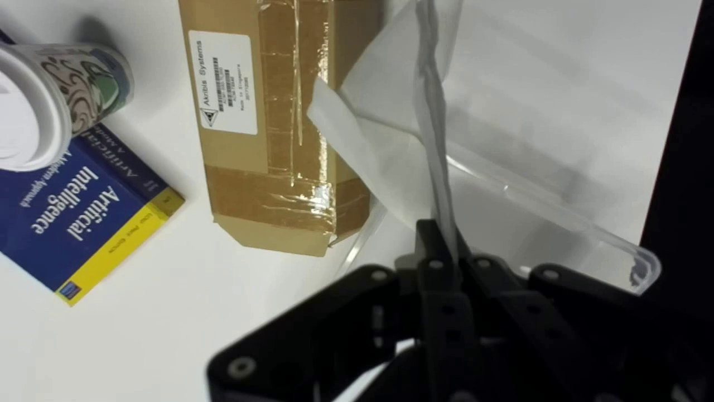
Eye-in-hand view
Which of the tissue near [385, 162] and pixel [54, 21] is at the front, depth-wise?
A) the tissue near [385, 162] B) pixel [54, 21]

A) the tissue near [385, 162]

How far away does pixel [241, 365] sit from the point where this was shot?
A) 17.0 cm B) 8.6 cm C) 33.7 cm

B) 8.6 cm

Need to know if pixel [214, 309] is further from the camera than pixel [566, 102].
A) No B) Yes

B) Yes

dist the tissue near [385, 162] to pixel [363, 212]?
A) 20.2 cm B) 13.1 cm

A) 20.2 cm

